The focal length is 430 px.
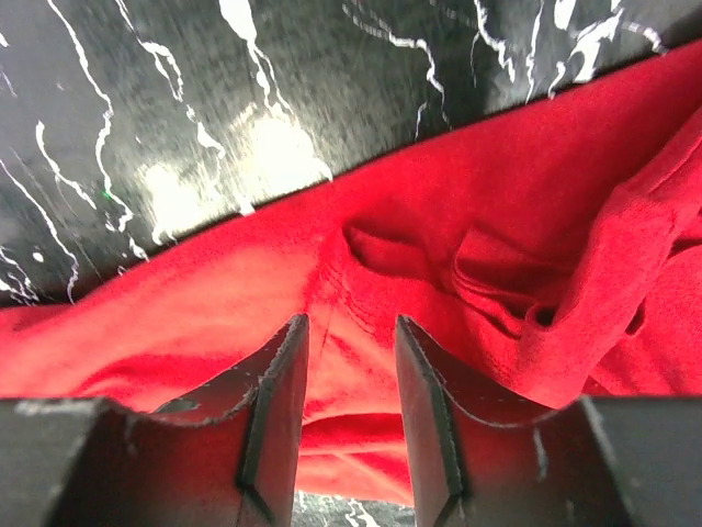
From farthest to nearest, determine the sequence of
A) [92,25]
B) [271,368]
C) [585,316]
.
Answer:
[92,25] > [585,316] > [271,368]

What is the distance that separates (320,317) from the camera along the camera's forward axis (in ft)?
0.64

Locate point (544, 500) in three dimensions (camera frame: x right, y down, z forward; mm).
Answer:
(18, 23, 41)

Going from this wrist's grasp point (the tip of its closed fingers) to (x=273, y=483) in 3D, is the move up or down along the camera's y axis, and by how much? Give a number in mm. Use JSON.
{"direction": "down", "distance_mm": 24}

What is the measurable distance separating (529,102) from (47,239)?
23.1cm

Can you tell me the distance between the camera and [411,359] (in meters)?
0.10

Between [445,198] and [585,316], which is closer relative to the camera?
[585,316]

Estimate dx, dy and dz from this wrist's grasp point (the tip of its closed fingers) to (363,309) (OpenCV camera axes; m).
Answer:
(0.005, -0.002, 0.037)

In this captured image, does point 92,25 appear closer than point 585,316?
No

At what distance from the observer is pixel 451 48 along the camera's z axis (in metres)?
0.15

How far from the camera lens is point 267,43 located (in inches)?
6.09

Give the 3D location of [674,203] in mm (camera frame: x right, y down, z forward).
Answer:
(93, -19, 124)

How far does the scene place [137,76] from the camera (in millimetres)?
167

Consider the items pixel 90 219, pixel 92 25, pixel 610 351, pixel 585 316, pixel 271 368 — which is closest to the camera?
pixel 271 368

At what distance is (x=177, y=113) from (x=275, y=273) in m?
0.08

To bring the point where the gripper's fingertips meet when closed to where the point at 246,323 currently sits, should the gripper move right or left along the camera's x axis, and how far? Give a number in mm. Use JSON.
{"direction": "left", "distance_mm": 52}

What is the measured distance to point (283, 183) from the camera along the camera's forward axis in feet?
0.60

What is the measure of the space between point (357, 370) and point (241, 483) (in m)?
0.14

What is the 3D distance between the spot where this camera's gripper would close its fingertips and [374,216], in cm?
5.1

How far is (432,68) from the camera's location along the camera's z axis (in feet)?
0.50

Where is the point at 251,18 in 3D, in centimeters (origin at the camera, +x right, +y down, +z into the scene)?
(-3.7, -8.9, 15.1)

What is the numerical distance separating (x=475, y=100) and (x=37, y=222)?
0.695ft

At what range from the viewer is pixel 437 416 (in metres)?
0.07

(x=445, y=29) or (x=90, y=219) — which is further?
(x=90, y=219)

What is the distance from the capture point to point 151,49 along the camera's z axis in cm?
16.2

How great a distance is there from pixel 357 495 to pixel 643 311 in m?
0.20
